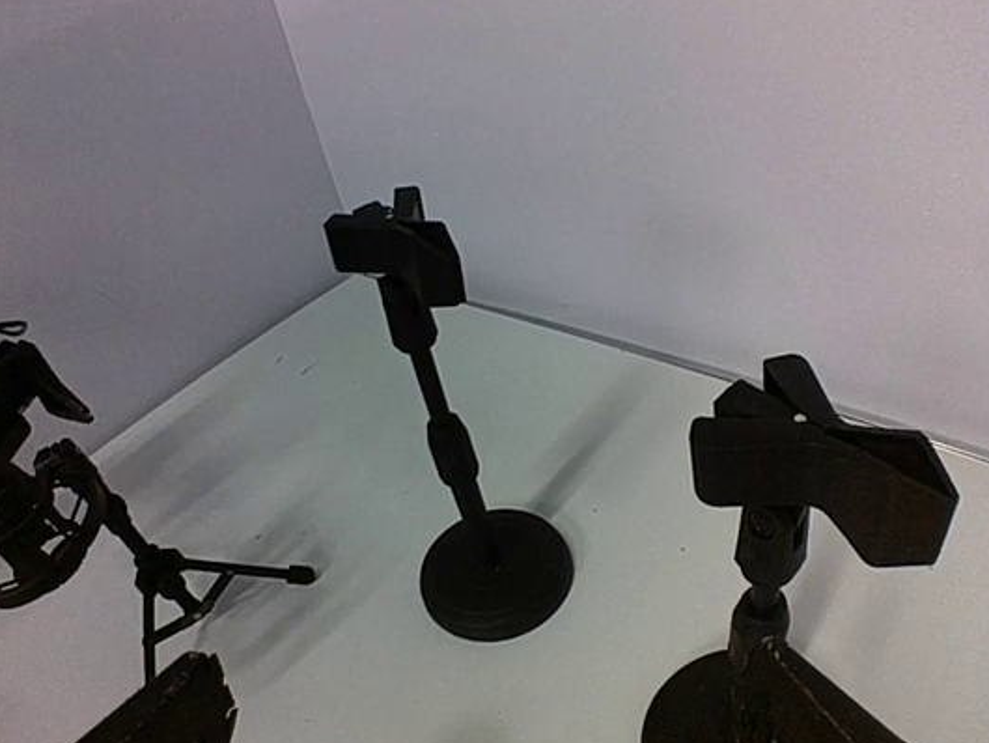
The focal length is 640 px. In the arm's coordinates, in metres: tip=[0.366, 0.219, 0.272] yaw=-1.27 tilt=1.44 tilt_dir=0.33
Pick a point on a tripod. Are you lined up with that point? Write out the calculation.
Tripod: pixel (749, 730)
Spot straight below the gripper: below the image
Offset right in the image ≈ 0.042 m
Offset up in the image ≈ -0.010 m (as if seen from straight overhead; perspective puts the point's pixel above the landing spot)
Image right, in the arm's axes = (cos(yaw), sin(yaw)) = (cos(-1.27), sin(-1.27)) = (0.296, -0.955)
Image up, in the arm's axes = (-sin(yaw), cos(yaw)) = (0.955, 0.296)
Move = offset right * image right + offset up * image up = 0.042 * (0.296, -0.955) + (-0.010) * (0.955, 0.296) = (0.003, -0.043) m
Target = tip + move = (0.366, 0.219) + (0.003, -0.043) = (0.369, 0.176) m
Length of the move = sqrt(0.003^2 + (-0.043)^2) = 0.043 m
Lined up (within 0.02 m)? 0.043 >= 0.02, so no
